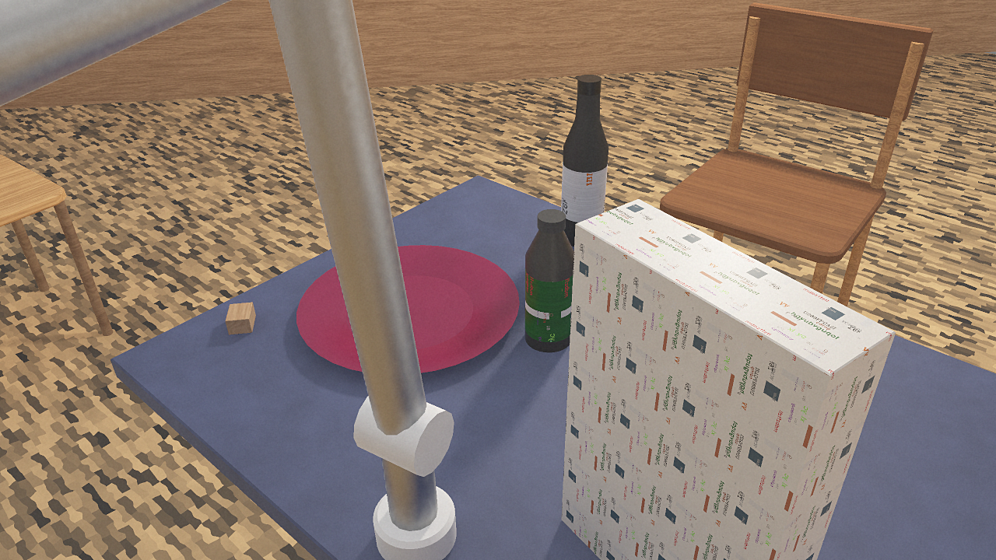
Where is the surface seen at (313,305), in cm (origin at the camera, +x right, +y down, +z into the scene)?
(-22.6, 3.1, 93.1)

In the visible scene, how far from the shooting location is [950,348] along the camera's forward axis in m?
2.095

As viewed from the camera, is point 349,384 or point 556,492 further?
point 349,384

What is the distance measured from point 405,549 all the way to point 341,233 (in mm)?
297

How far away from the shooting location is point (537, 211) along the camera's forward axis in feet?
3.766

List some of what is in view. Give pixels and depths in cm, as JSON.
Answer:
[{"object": "bottle", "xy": [584, 159], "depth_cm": 98.5}, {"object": "plate", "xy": [440, 302], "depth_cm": 94.7}]

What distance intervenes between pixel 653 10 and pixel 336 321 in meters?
3.433

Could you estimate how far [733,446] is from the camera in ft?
1.488

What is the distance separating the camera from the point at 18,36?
253 millimetres

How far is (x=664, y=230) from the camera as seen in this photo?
0.497 m

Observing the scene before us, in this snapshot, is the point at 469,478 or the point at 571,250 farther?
the point at 571,250

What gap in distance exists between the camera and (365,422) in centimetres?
57.4

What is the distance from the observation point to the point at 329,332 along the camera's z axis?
0.889 metres

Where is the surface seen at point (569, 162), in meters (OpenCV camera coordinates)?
(0.094, -0.155, 0.999)

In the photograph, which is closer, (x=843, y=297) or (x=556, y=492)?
(x=556, y=492)

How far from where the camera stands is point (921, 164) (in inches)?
120.65

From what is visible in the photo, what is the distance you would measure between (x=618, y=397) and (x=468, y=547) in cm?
21.8

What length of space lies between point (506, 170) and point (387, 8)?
122.5 centimetres
